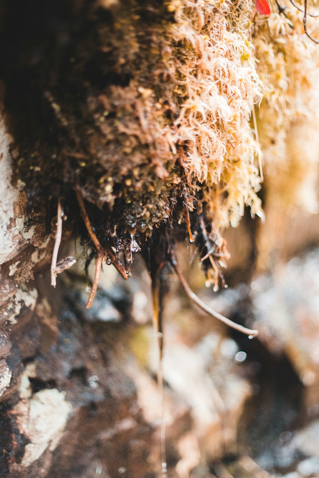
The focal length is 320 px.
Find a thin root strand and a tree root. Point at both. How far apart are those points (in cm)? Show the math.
Thin root strand: at (57, 245), depth: about 15.7 cm
Tree root: at (97, 249), depth: about 17.4 cm
Difference in the image plane: about 1.7 cm
Depth difference = 17.4 - 15.7 = 1.7 cm
Straight-line distance = sqrt(difference in the image plane^2 + depth difference^2) = sqrt(1.7^2 + 1.7^2) = 2.4 cm
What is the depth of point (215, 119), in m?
0.17
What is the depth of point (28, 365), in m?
0.23
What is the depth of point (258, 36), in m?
0.21
